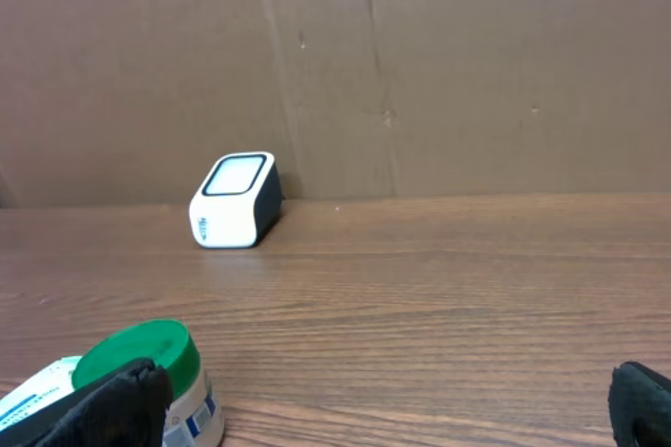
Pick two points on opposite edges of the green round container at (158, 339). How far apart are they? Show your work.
Actual size ≈ 6.9 cm
Edges: (90, 350), (199, 362)
Size in pixels = √((199 - 90)² + (362 - 350)²) = 110 px
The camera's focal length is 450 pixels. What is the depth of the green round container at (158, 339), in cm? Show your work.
Depth = focal length × actual size / size in pixels = 450 × 6.9 / 110 = 28.2 cm
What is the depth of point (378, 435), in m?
0.30
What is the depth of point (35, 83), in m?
0.72
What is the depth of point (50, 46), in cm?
68.1
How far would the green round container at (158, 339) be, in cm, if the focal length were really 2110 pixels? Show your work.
Depth = focal length × actual size / size in pixels = 2110 × 6.9 / 110 = 132.4 cm
